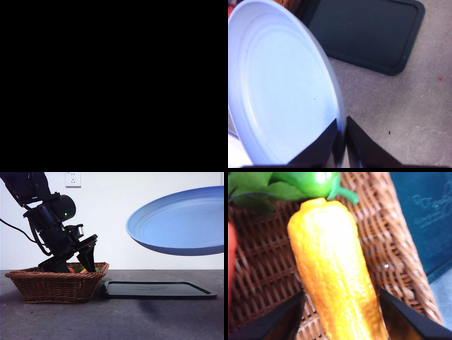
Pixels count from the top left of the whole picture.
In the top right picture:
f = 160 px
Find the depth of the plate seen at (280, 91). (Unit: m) About 0.151 m.
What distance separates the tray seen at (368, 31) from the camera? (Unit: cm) About 33.1 cm from the camera.
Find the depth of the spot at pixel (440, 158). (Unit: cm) Close to 26.2 cm.
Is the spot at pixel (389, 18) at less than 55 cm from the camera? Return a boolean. True
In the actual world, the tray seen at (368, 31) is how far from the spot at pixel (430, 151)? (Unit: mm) That's roughly 252 mm.
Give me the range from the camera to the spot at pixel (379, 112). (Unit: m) 0.295 m, roughly.
